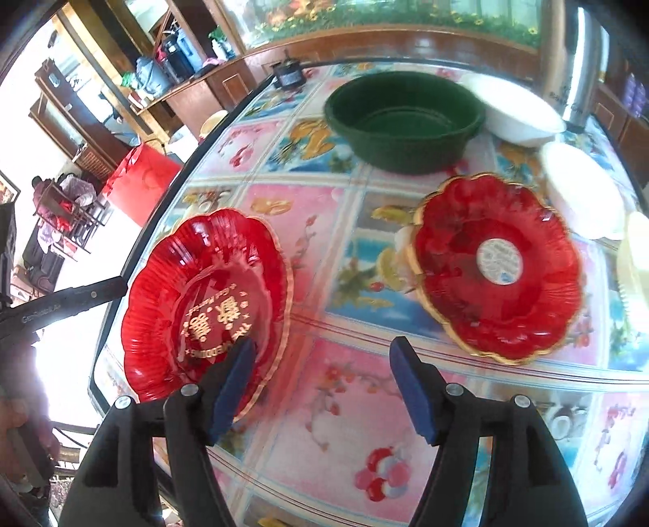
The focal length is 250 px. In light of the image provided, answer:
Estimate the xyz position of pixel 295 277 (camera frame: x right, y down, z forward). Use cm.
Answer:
(-2.4, 0.3, 21.9)

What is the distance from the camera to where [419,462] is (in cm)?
13.0

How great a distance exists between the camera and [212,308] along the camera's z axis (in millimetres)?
227

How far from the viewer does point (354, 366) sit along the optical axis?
17.5 centimetres

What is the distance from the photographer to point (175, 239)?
231 mm

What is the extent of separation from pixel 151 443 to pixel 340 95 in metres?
0.335

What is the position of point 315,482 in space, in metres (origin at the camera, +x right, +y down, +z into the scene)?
(-0.005, 0.156, 0.140)

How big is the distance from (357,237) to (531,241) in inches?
6.51

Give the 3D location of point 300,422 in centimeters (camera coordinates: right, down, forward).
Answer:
(-1.6, 11.2, 16.5)

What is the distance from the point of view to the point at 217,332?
21.4cm

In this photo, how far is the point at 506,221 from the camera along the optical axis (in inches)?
7.00

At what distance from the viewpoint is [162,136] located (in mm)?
1527

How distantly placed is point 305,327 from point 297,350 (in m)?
0.020

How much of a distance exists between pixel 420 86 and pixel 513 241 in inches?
8.86

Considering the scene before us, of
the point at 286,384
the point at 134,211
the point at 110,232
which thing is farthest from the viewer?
the point at 110,232

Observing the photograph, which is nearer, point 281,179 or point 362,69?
point 281,179

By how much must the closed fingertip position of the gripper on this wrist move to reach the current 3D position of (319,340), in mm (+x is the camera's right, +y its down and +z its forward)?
(-3, 15, 61)

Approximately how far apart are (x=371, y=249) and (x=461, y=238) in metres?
0.080

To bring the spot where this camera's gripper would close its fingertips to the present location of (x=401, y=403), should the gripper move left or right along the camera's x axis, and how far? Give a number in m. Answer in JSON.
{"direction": "right", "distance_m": 0.055}

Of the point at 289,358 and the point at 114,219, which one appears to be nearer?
the point at 289,358

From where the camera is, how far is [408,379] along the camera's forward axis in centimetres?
8.8

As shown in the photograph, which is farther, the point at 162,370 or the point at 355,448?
the point at 162,370

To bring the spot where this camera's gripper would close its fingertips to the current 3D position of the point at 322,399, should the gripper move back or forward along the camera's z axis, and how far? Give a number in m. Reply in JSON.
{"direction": "forward", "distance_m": 0.040}

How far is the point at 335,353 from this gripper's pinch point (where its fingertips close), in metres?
0.059

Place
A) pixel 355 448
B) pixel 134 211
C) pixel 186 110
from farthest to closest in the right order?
pixel 186 110, pixel 134 211, pixel 355 448

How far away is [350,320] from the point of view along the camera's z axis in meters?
0.190

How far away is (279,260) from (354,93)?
0.240 meters
